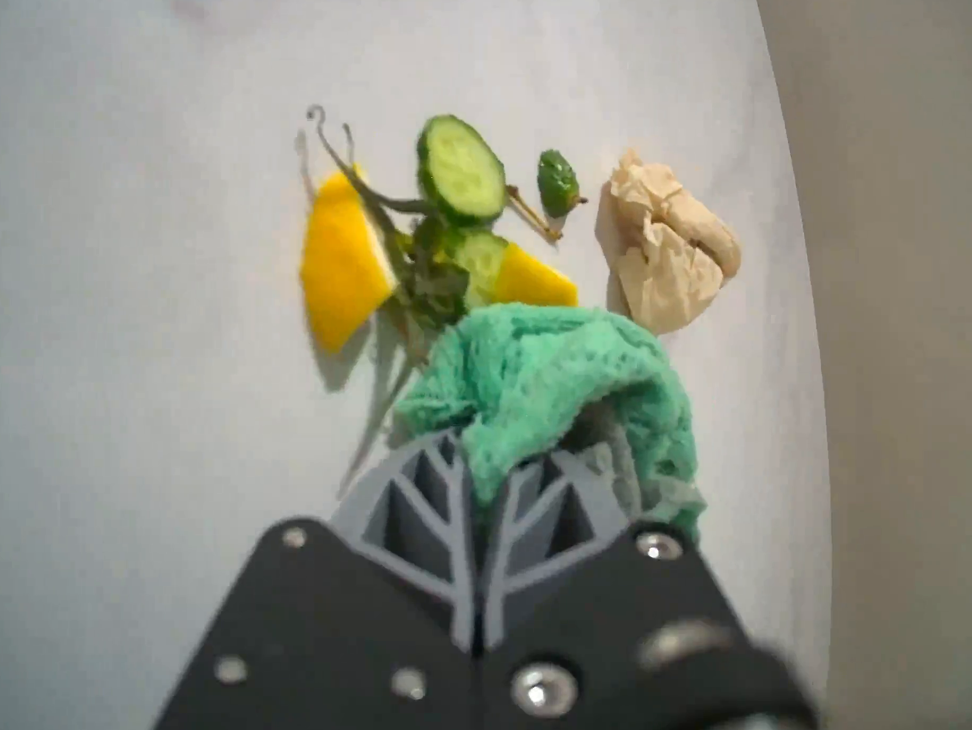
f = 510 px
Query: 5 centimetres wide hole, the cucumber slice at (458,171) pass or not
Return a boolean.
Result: True
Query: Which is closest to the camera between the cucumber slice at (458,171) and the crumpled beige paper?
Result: The cucumber slice
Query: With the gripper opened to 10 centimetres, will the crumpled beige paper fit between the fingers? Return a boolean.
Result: True
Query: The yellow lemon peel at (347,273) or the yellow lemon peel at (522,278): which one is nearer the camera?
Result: The yellow lemon peel at (347,273)
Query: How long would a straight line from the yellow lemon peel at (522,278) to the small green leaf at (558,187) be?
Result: 4.7 centimetres
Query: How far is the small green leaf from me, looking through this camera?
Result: 16.1 centimetres
